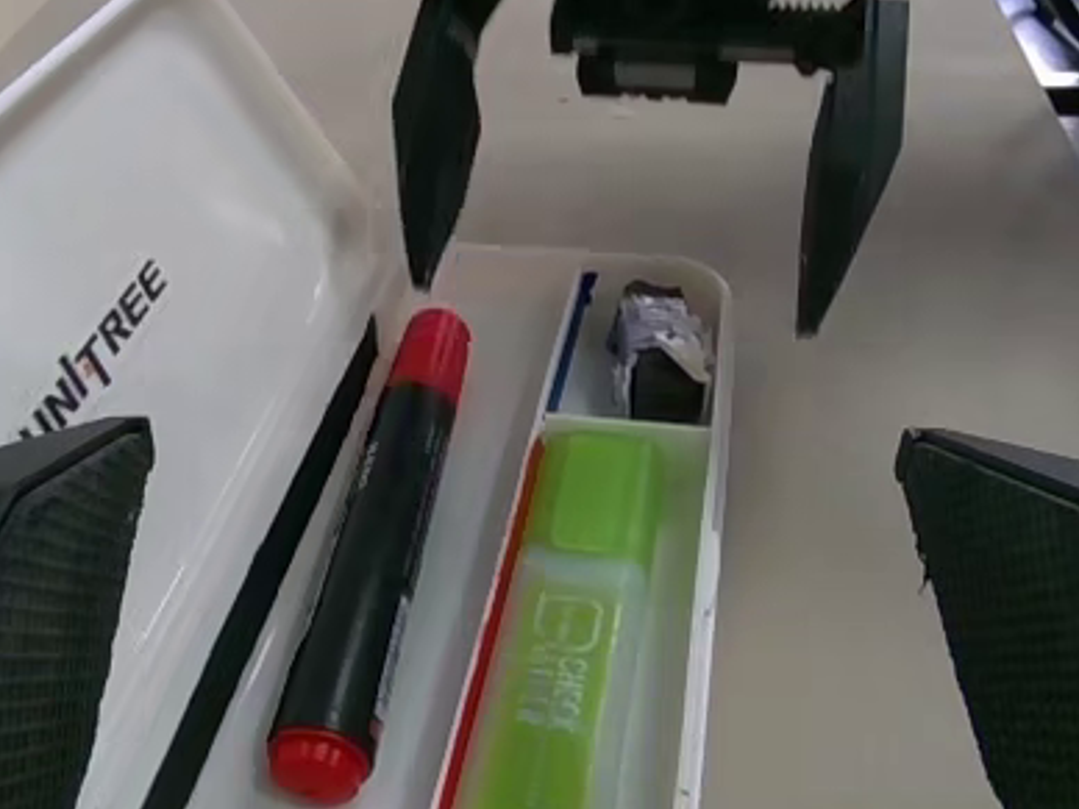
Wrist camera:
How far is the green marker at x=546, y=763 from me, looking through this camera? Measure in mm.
181 mm.
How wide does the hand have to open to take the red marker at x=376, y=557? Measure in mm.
17 mm.
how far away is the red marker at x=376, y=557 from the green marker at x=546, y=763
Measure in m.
0.05 m.
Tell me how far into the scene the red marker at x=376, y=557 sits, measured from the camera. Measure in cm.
21 cm.
